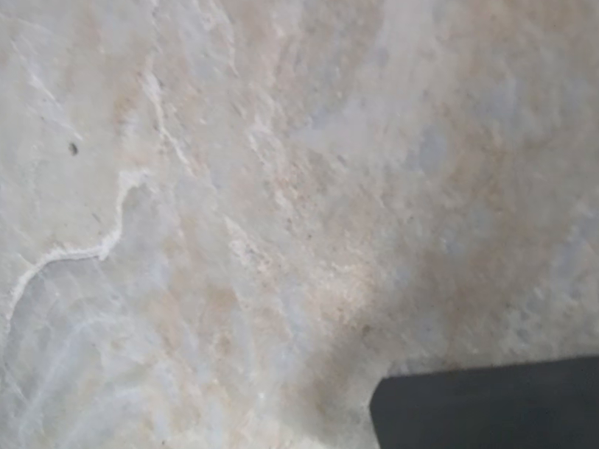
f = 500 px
Q: If I'm looking through this camera, how far away is point column 5, row 43?
[A] 0.895 metres [B] 0.241 metres [C] 0.125 metres [D] 0.464 metres
A: [C]
Q: Is it point column 232, row 279 or point column 52, row 218 that's closer to the camera?
[A] point column 52, row 218 [B] point column 232, row 279
A: [B]
Q: What distance separates point column 303, row 305 from the camera?
[A] 0.049 metres [B] 0.103 metres
A: [B]
Q: which is deeper point column 586, row 425 or point column 119, row 82
[A] point column 119, row 82 [B] point column 586, row 425
A: [A]
